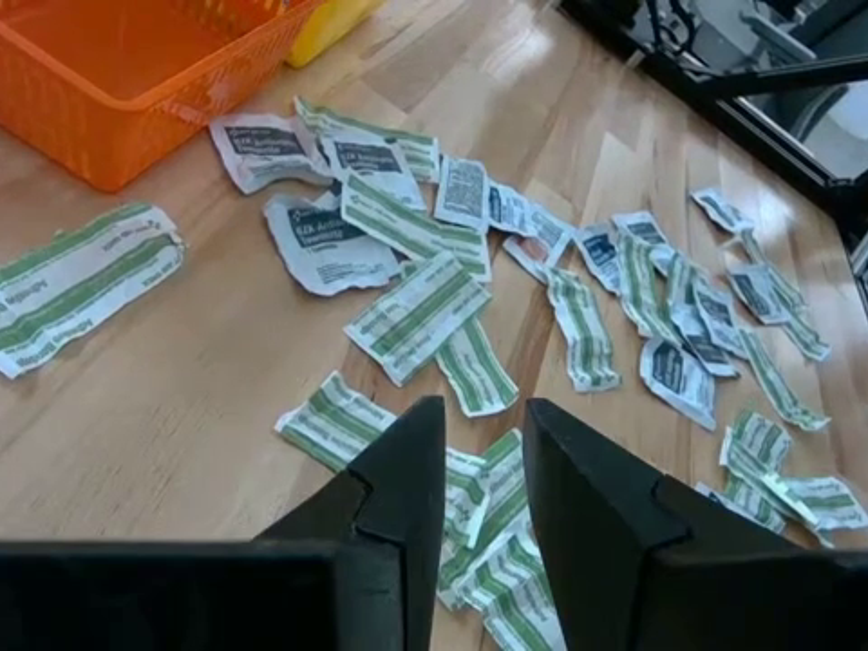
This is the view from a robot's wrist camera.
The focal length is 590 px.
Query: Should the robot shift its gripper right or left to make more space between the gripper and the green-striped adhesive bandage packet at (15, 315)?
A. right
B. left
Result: A
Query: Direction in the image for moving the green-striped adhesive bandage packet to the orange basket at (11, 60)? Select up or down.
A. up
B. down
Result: A
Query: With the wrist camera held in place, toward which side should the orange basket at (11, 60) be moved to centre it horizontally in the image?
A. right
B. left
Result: A
